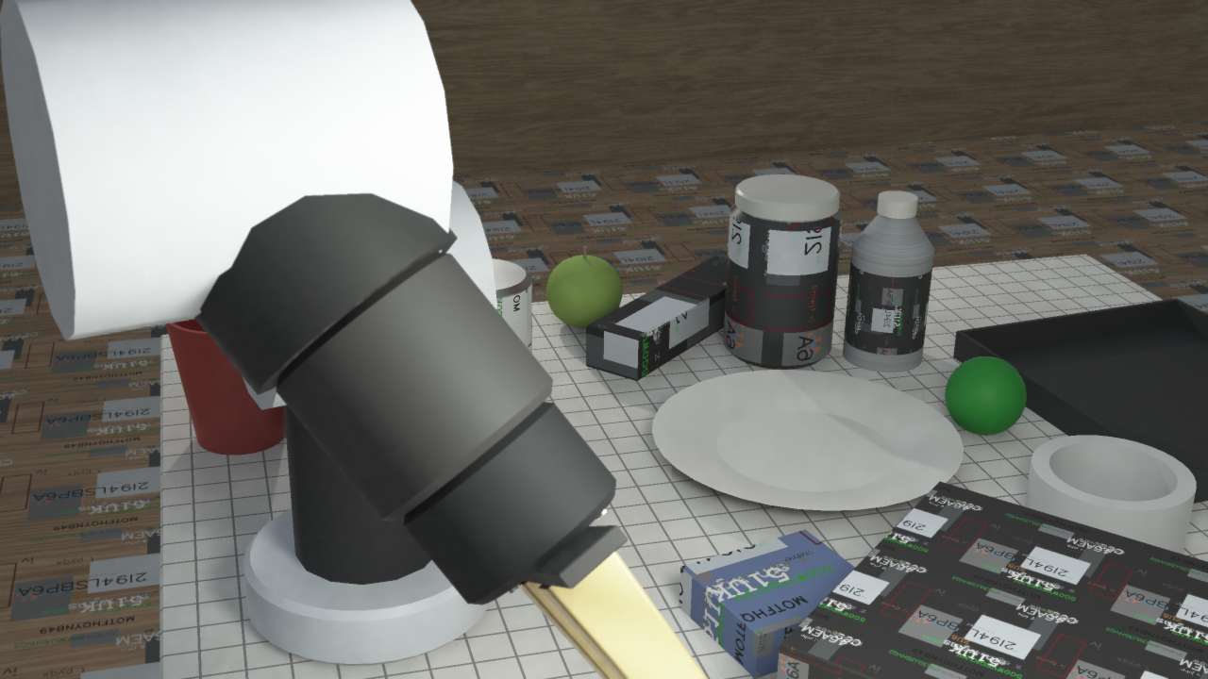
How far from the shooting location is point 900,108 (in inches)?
190.84

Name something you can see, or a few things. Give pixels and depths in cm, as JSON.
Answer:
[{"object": "plate", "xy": [807, 439], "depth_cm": 102.8}, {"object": "box", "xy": [760, 594], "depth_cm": 80.1}]

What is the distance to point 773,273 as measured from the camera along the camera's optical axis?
111.2 centimetres

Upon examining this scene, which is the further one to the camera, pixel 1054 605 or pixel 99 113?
pixel 1054 605

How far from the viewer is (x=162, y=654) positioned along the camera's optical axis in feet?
2.59

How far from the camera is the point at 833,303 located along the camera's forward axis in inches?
45.20

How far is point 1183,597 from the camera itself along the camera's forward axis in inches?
27.82

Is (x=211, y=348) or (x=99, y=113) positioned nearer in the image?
(x=99, y=113)

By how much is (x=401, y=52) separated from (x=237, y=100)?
5.5 cm

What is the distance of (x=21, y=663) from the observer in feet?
7.11

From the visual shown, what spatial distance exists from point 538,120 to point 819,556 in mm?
3747

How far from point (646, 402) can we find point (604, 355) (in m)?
0.06

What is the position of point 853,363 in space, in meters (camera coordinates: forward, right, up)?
(1.159, 0.199, -0.019)

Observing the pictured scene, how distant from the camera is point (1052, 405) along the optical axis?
1062 mm

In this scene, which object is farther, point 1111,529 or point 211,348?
point 211,348

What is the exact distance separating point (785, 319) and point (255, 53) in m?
0.74

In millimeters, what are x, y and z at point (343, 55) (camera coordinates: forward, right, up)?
(442, -79, 86)

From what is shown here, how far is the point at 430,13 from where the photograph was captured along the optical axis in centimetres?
425.9
